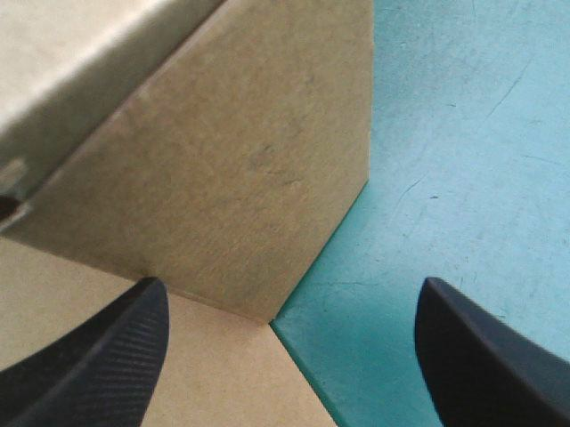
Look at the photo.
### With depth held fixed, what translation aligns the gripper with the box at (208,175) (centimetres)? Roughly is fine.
2 cm to the left / 4 cm up

